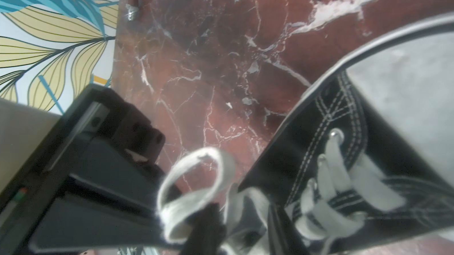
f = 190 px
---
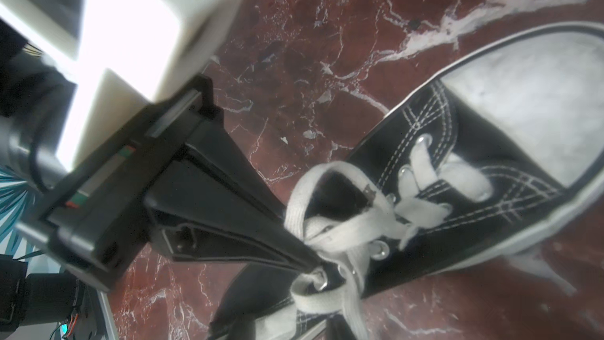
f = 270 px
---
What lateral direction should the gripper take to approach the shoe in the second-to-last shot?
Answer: right
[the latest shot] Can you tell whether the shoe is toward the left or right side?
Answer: right
